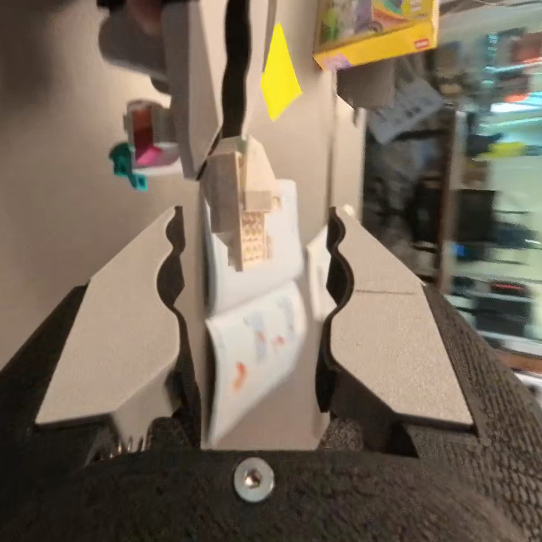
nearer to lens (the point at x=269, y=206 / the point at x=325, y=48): The point at x=269, y=206.
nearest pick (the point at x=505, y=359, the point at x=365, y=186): The point at x=365, y=186.
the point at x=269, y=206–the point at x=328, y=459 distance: 0.10 m.
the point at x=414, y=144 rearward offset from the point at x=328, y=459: 4.70 m.
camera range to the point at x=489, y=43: 4.56 m.
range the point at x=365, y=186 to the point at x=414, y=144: 2.35 m.
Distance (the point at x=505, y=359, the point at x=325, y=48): 5.18 m.
